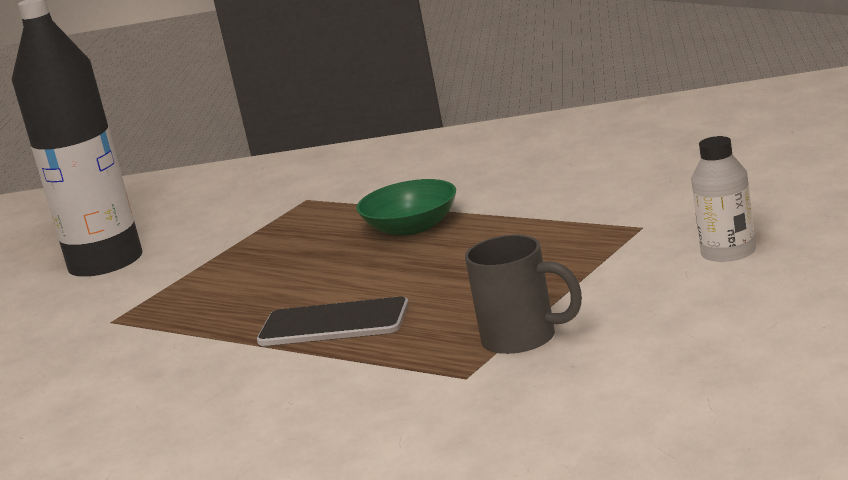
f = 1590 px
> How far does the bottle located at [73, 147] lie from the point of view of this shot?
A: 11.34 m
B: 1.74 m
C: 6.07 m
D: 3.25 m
B: 1.74 m
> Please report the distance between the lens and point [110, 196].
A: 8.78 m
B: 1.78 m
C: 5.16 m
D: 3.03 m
B: 1.78 m
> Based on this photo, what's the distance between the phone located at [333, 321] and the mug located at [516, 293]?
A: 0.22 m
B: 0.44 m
A: 0.22 m
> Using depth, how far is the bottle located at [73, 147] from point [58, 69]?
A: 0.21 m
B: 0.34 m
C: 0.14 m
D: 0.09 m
D: 0.09 m
